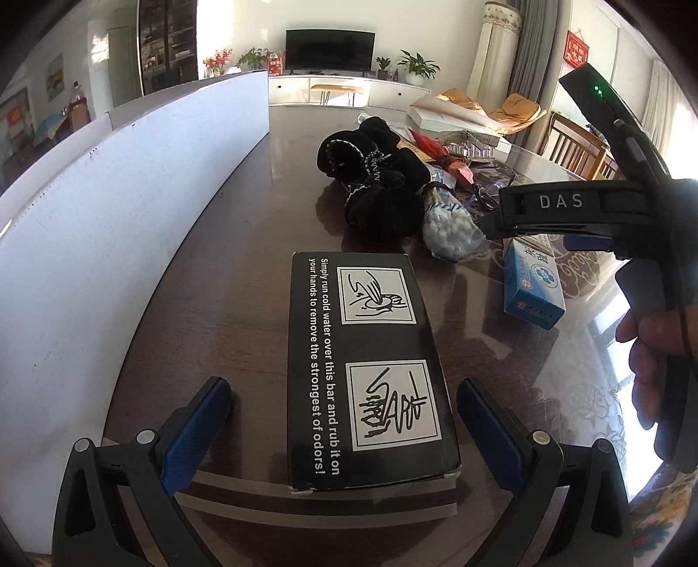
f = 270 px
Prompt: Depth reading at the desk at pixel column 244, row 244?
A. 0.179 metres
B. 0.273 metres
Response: A.

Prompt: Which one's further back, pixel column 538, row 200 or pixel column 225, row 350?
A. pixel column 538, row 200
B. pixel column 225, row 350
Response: B.

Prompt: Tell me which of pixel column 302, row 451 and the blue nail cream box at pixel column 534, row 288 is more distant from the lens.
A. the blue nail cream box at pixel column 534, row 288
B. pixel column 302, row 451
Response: A.

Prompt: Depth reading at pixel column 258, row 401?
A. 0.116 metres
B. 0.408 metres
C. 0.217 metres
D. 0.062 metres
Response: A.

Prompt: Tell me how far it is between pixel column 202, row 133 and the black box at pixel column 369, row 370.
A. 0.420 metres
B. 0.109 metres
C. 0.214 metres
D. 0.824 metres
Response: C.

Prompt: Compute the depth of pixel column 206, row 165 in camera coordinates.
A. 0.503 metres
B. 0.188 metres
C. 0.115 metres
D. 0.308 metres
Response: B.

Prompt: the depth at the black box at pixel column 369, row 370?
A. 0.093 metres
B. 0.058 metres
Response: A.

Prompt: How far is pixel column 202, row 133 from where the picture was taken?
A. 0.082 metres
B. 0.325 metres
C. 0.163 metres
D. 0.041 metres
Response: C.

